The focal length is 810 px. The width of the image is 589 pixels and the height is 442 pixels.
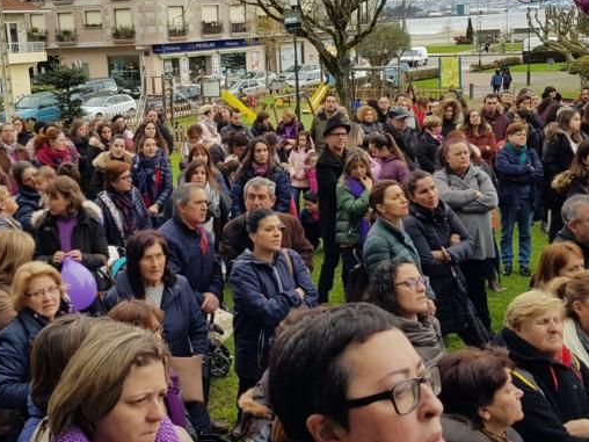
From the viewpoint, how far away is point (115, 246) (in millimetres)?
7070

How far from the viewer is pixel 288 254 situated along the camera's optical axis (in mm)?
5502

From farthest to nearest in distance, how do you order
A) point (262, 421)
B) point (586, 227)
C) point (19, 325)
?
1. point (586, 227)
2. point (19, 325)
3. point (262, 421)

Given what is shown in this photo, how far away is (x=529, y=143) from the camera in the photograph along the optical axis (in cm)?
1087

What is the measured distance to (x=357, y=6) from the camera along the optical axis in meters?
21.0

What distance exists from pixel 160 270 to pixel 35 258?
1.83 meters

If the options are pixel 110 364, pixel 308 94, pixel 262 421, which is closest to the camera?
pixel 110 364

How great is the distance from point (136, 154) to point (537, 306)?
706 cm

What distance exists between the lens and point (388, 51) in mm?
48452

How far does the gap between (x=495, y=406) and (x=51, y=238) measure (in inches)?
171

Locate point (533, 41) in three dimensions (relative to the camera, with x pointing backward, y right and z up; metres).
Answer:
(-55.39, 16.22, 12.23)

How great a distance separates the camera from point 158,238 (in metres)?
5.01

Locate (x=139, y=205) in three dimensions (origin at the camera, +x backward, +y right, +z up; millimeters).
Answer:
(-7849, -1515, 148)

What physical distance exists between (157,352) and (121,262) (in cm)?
384

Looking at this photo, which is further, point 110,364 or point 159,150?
point 159,150

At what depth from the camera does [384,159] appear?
8.71 metres

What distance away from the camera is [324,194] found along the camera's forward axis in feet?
29.4

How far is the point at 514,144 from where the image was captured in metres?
9.27

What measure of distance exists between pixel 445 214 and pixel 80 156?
6.99m

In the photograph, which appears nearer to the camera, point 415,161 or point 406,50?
point 415,161

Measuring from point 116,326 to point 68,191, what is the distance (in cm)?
377

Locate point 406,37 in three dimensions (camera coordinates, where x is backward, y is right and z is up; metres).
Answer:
(-51.90, 7.16, 11.78)

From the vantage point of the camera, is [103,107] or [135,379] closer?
[135,379]
